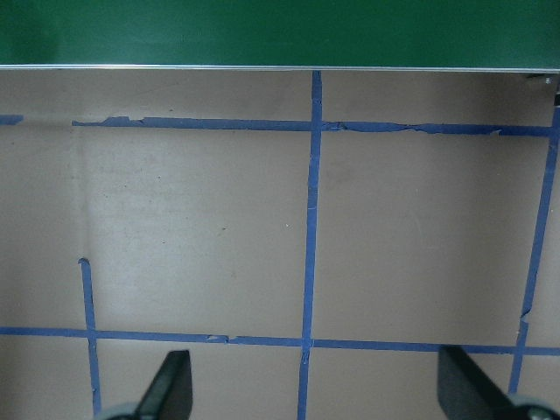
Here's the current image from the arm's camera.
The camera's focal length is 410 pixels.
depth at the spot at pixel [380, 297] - 45 cm
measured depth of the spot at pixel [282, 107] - 41 cm
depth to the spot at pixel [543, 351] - 45 cm
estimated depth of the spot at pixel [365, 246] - 44 cm
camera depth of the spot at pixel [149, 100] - 41 cm
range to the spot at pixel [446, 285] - 44 cm
